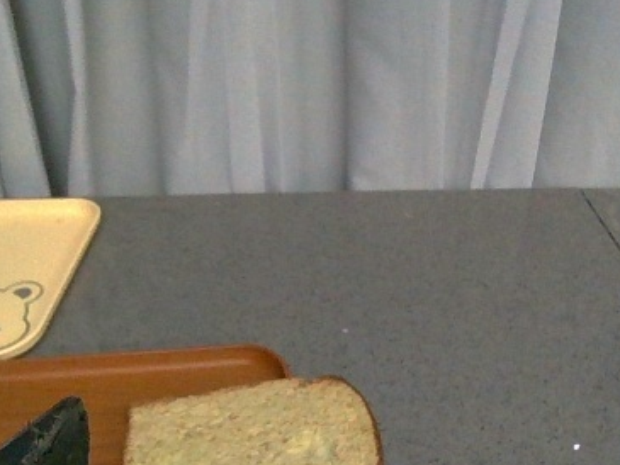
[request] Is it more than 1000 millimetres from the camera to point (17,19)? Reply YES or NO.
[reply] NO
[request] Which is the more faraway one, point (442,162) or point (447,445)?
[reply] Point (442,162) is the more distant one.
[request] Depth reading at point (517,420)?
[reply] The depth is 420 millimetres.
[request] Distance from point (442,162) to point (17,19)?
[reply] Just about 410 millimetres.
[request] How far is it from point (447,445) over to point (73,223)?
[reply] My estimate is 409 millimetres.
